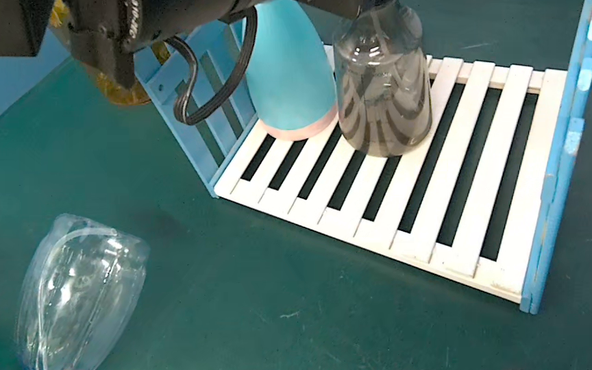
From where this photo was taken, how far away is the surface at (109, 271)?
Around 375 mm.
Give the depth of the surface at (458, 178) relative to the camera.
Looks like 402 mm.
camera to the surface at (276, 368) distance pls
357 mm from the camera.
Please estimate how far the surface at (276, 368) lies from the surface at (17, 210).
About 376 mm.
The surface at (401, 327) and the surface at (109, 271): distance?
It comes to 232 mm.
